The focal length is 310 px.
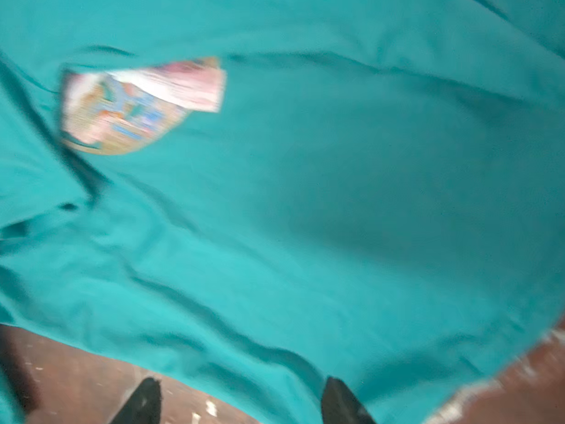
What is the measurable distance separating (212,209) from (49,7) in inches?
6.41

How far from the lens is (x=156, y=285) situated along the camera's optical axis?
18.7cm

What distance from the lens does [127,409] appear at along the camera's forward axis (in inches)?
2.88

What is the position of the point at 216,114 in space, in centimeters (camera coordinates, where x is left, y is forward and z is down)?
(4.0, 18.1, -5.4)

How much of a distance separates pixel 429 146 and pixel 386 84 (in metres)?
0.039

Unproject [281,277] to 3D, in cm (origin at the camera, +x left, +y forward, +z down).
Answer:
(0.2, 18.4, 3.6)

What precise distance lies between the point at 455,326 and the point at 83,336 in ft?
0.741

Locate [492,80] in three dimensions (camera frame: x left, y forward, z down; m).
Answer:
(-0.107, 0.178, -0.064)

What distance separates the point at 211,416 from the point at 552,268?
208mm

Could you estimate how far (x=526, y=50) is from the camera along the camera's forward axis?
176 millimetres

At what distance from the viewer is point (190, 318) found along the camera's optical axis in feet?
0.612

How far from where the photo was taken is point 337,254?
0.599 feet

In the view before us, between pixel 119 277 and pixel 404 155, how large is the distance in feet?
0.604

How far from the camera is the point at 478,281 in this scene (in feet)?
0.602

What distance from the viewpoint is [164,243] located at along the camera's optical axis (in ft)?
0.607

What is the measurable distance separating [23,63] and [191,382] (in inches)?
8.74

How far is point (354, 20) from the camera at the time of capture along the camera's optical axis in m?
0.177

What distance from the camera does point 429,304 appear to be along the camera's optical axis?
18.4 centimetres
